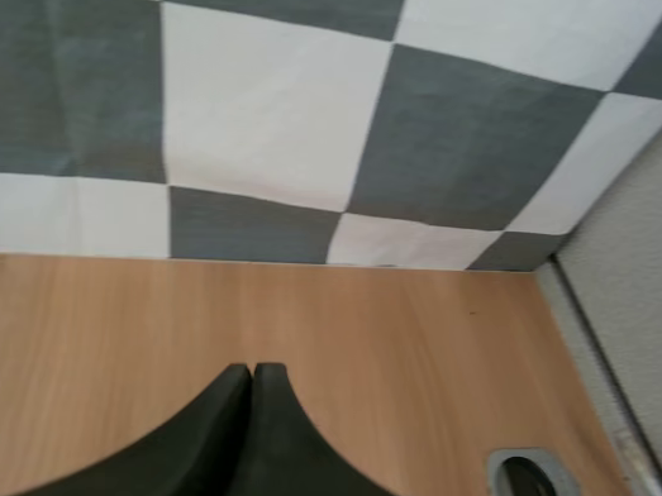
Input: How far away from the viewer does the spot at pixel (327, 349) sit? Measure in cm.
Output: 45.6 cm.
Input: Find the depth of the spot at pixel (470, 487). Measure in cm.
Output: 40.9 cm.
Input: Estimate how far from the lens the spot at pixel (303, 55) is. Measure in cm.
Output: 34.8 cm.
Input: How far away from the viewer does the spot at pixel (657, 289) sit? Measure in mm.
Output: 430 mm.
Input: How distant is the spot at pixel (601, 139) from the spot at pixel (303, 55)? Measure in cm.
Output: 24.9 cm.
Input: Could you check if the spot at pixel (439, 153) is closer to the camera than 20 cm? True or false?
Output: False.
